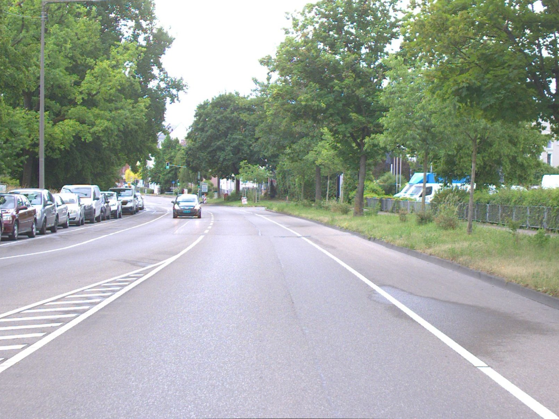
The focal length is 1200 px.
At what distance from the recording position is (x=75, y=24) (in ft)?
259

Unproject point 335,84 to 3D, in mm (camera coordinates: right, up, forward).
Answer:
(2661, 5881, 56788)

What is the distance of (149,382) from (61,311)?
18.5 feet

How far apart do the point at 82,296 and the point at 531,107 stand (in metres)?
11.3

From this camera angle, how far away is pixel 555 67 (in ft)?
84.8

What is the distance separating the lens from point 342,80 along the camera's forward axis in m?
56.3

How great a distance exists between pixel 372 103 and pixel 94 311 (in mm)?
41766

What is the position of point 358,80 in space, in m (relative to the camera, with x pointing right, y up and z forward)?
(3.57, 5.79, 53.99)

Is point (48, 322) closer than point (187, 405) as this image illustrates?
No

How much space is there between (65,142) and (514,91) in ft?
182

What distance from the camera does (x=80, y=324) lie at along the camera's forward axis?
13.8m

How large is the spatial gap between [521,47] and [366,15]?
35073 millimetres

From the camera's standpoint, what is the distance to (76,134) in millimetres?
74926

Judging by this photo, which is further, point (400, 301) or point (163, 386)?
point (400, 301)

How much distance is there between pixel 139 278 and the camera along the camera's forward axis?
2052 centimetres

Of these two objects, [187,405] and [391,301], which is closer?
[187,405]

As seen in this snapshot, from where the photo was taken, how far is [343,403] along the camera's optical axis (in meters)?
8.91

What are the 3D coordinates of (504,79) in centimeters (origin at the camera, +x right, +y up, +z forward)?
(443, 254, 2352)

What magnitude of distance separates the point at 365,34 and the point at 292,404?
4725cm

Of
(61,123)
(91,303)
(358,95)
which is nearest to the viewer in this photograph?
(91,303)

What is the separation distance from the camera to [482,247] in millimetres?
27132

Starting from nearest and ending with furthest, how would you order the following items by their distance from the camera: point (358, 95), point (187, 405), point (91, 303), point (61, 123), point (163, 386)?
point (187, 405) → point (163, 386) → point (91, 303) → point (358, 95) → point (61, 123)

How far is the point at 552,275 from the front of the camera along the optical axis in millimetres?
18517
